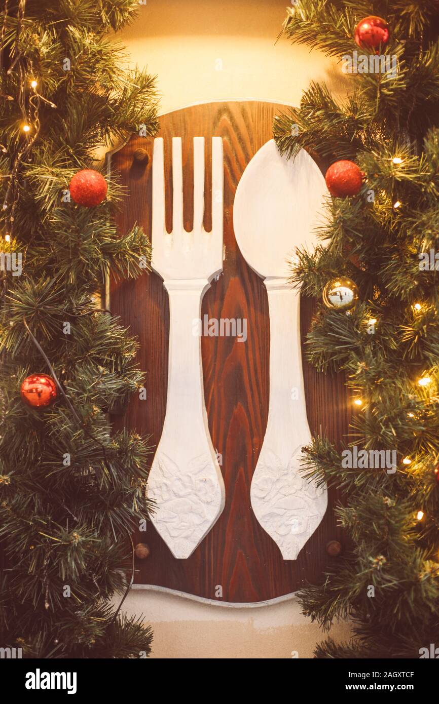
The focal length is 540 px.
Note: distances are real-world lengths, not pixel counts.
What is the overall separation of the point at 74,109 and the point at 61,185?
0.60 ft

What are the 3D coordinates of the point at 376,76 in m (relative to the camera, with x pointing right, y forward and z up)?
(0.31, 1.06, 0.55)

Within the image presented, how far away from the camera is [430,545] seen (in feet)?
3.50

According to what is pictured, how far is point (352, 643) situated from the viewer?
1150 mm

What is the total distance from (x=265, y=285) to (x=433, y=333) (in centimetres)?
41

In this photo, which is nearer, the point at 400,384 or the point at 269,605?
the point at 400,384

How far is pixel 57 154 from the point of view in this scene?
3.67 feet

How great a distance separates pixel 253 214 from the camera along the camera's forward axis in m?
1.29

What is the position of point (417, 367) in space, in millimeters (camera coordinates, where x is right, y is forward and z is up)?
(412, 1115, -32)

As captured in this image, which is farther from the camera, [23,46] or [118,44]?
[118,44]

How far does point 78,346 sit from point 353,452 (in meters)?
0.62

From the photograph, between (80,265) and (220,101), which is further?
(220,101)

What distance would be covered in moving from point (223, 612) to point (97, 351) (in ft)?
2.23

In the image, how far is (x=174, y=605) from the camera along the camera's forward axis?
1.27 meters

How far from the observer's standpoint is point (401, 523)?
1005mm

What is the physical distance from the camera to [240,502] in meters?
1.26

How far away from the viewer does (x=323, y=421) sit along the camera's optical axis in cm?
127

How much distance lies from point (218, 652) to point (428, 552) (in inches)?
21.7

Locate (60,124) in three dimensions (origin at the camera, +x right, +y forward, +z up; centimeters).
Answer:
(-35, 118, 50)

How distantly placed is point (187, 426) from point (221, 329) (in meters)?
0.25

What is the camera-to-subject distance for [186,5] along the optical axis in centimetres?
135
